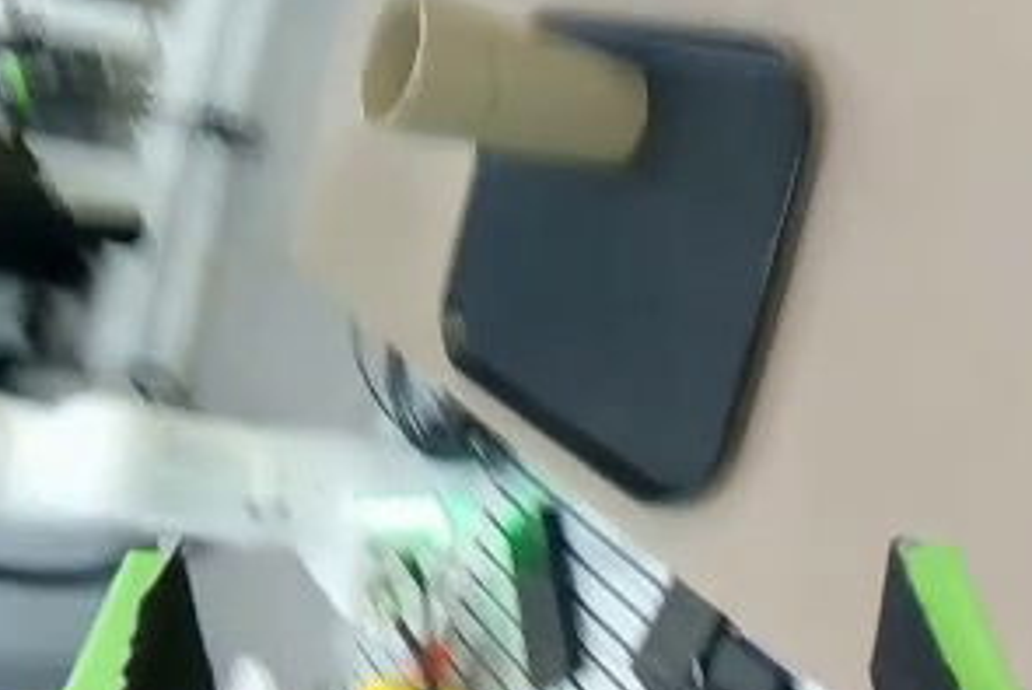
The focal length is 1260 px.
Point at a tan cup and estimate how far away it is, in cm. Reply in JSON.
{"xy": [453, 68], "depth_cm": 67.7}
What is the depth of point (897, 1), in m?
0.58
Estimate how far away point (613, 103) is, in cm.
73.5
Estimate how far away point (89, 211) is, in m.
4.42
